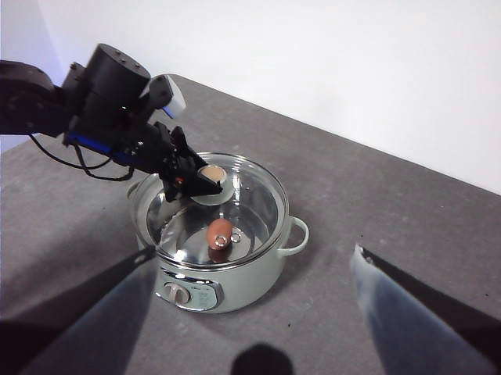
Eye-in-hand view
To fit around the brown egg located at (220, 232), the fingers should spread 4 cm.
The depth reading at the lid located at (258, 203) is 62 cm.
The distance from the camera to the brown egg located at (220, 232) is 57 cm.
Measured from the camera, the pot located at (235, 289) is 50 cm away.
